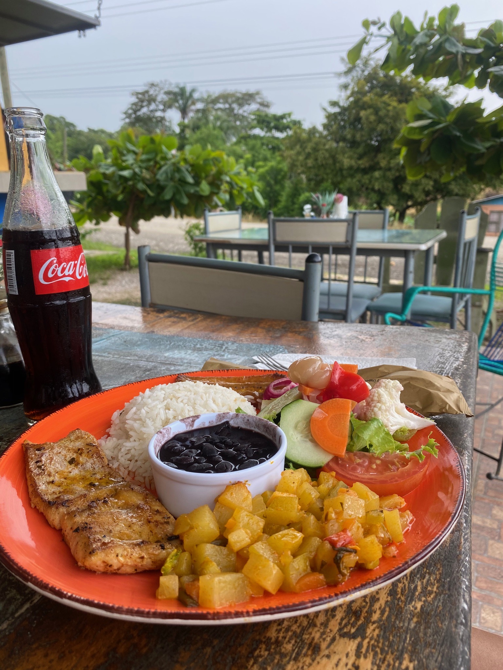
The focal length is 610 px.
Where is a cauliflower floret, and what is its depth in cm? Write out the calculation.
Position in the image: (389, 408)
Endpoints: (367, 397), (434, 425)
Apparent size = sqrt((434 - 367)^2 + (425 - 397)^2) = 73 px
Real size: about 5.1 cm
Depth = focal length * real size / apparent size = 610 * 5.1 / 73 = 42.6 cm
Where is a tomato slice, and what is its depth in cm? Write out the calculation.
Position in the image: (383, 468)
Endpoints: (325, 471), (428, 464)
Apparent size = sqrt((428 - 325)^2 + (471 - 464)^2) = 103 px
Real size: about 6.6 cm
Depth = focal length * real size / apparent size = 610 * 6.6 / 103 = 39.1 cm
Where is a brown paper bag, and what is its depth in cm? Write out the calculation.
Position in the image: (421, 389)
Endpoints: (363, 368), (469, 408)
Apparent size = sqrt((469 - 363)^2 + (408 - 368)^2) = 113 px
Real size: about 8.7 cm
Depth = focal length * real size / apparent size = 610 * 8.7 / 113 = 47.0 cm
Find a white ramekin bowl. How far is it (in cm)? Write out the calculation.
Position in the image: (212, 483)
Endpoints: (153, 480), (285, 444)
Apparent size = sqrt((285 - 153)^2 + (480 - 444)^2) = 137 px
Real size: about 8.1 cm
Depth = focal length * real size / apparent size = 610 * 8.1 / 137 = 36.1 cm
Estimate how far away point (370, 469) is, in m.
0.397
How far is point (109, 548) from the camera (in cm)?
30.8
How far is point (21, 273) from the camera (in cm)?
44.9
